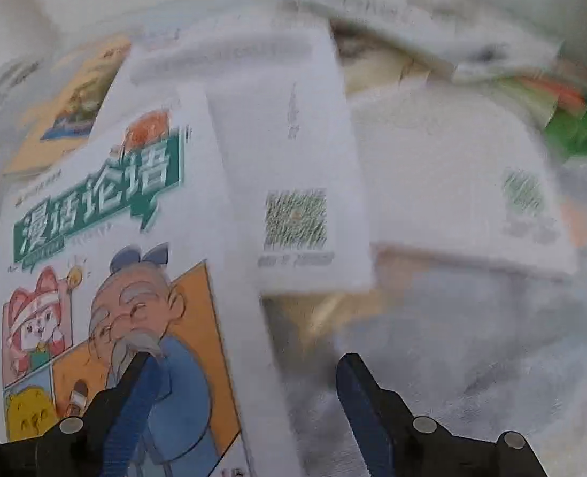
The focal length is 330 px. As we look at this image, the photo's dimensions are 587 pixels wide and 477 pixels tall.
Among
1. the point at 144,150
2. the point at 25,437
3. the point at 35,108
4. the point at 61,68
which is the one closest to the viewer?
the point at 25,437

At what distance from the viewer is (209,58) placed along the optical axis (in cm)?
18.9

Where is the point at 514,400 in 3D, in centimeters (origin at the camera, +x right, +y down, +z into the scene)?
(8.0, 5.2, 8.6)

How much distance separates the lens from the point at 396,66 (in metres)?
0.170

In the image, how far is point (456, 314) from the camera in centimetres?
10.2

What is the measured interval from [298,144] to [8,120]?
1.064 feet

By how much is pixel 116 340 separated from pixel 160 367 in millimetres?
24

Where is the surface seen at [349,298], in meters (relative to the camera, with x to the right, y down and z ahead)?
(0.020, 0.020, 0.111)

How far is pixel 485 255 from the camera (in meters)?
0.110

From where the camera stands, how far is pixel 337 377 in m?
0.100

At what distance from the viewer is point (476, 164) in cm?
12.9

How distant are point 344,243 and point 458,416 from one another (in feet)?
0.241

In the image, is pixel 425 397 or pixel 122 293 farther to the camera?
pixel 122 293

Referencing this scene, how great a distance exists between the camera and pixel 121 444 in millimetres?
64

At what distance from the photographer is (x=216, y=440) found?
90 millimetres

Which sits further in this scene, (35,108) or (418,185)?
(35,108)

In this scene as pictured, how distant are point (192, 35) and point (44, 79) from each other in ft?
0.733

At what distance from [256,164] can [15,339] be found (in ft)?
0.474

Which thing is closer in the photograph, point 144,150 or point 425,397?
point 425,397

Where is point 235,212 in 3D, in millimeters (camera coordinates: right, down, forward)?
(-23, -10, 129)

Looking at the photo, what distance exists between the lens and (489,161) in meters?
0.129

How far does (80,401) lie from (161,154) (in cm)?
11.7

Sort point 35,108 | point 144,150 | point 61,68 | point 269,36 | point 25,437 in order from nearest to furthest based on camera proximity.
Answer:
point 25,437 < point 144,150 < point 269,36 < point 35,108 < point 61,68
